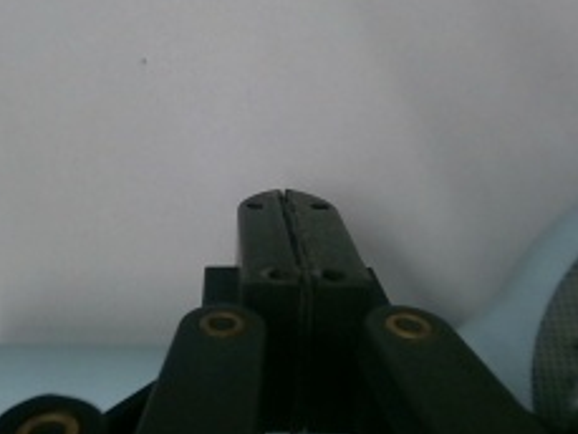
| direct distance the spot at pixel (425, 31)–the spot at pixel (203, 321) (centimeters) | 9 |
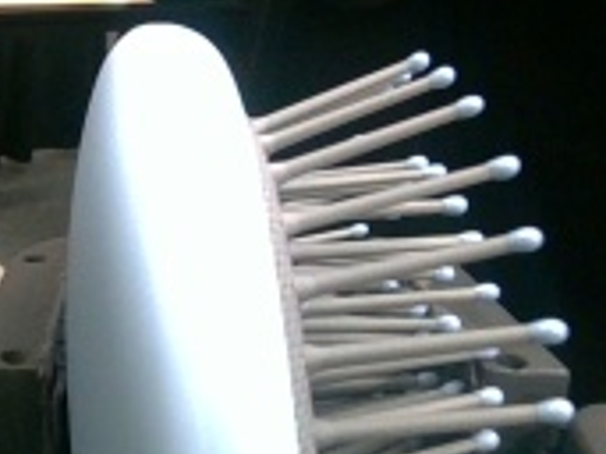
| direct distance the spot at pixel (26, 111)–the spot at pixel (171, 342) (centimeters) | 236 |
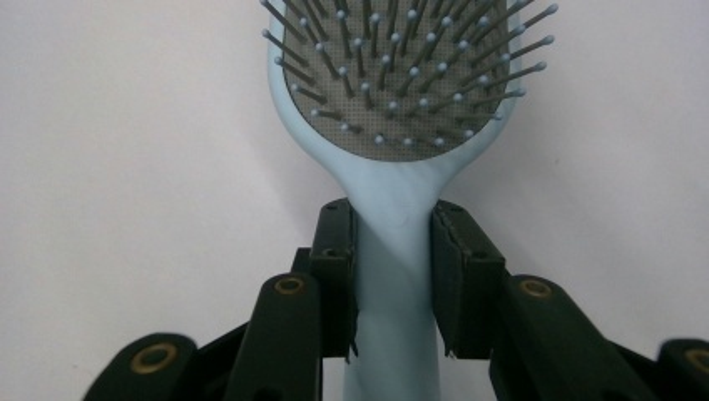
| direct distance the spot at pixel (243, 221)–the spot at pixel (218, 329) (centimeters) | 4 |
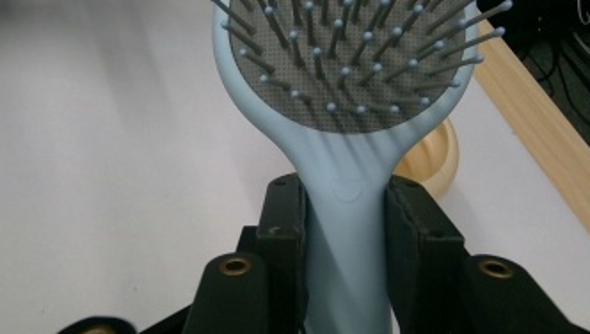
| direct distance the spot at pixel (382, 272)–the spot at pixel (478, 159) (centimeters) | 32 |
